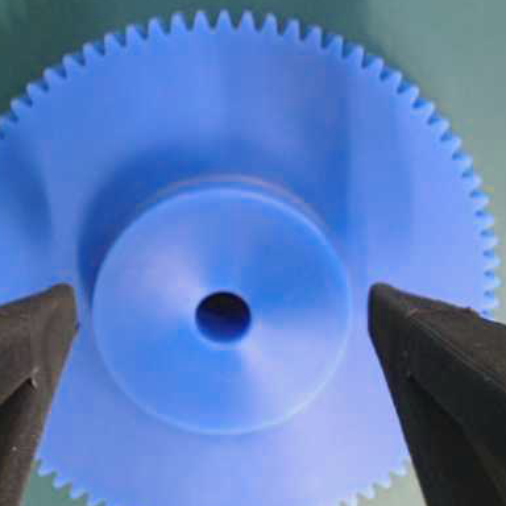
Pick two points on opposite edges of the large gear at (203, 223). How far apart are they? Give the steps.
True size ≈ 12.7 cm
Endpoints: (102, 41), (356, 496)
Size in pixels = sqrt((356 - 102)^2 + (496 - 41)^2) = 521 px
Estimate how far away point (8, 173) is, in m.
0.187
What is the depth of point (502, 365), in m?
0.112
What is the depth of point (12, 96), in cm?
19.5
